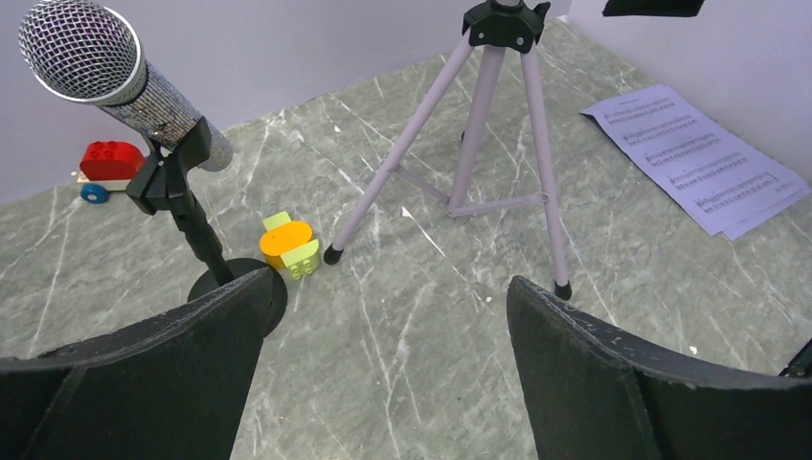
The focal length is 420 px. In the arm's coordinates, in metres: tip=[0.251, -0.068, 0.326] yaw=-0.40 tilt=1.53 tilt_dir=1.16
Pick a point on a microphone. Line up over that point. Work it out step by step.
Microphone: pixel (79, 43)
Going straight down, the gripper lands at: (382, 445)
Error right in the picture ≈ -0.154 m
Error up in the picture ≈ 0.116 m
Picture right, in the arm's axes = (cos(yaw), sin(yaw)) = (cos(-0.40), sin(-0.40)) = (0.921, -0.389)
Picture up, in the arm's axes = (-sin(yaw), cos(yaw)) = (0.389, 0.921)
Move = error right * picture right + error up * picture up = -0.154 * (0.921, -0.389) + 0.116 * (0.389, 0.921) = (-0.097, 0.167) m
Target = tip + move = (0.251, -0.068) + (-0.097, 0.167) = (0.154, 0.099) m
Distance to move = sqrt((-0.097)^2 + 0.167^2) = 0.193 m
Lined up before moving (within 0.02 m)? 0.193 >= 0.02, so no
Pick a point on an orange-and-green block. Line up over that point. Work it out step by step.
Orange-and-green block: pixel (288, 246)
Going straight down, the gripper lands at: (382, 445)
Error right in the picture ≈ -0.120 m
Error up in the picture ≈ 0.203 m
Picture right, in the arm's axes = (cos(yaw), sin(yaw)) = (cos(-0.40), sin(-0.40)) = (0.921, -0.389)
Picture up, in the arm's axes = (-sin(yaw), cos(yaw)) = (0.389, 0.921)
Move = error right * picture right + error up * picture up = -0.120 * (0.921, -0.389) + 0.203 * (0.389, 0.921) = (-0.032, 0.234) m
Target = tip + move = (0.251, -0.068) + (-0.032, 0.234) = (0.219, 0.166) m
Distance to move = sqrt((-0.032)^2 + 0.234^2) = 0.236 m
Lined up before moving (within 0.02 m)? 0.236 >= 0.02, so no
